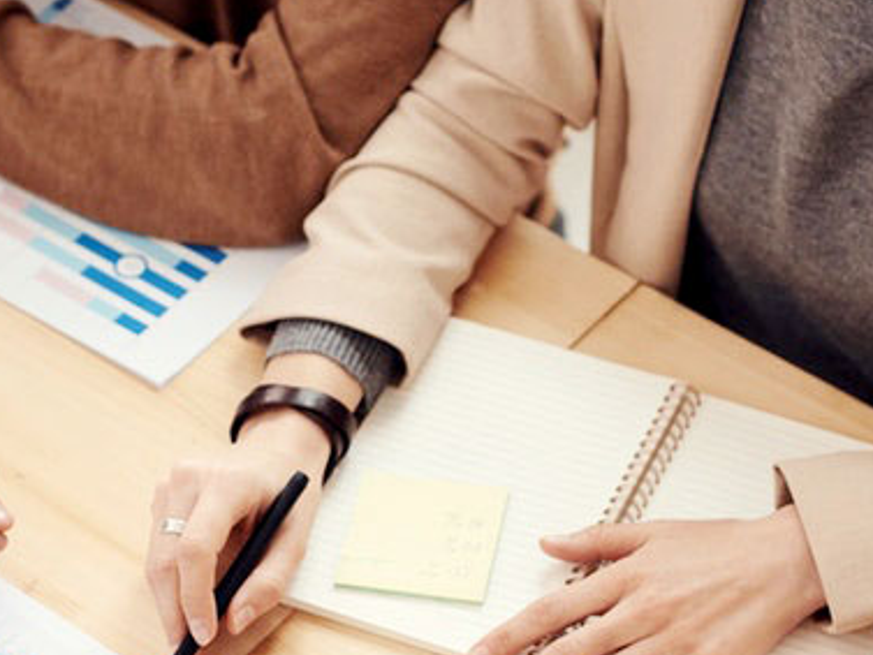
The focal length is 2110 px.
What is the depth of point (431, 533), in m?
1.415
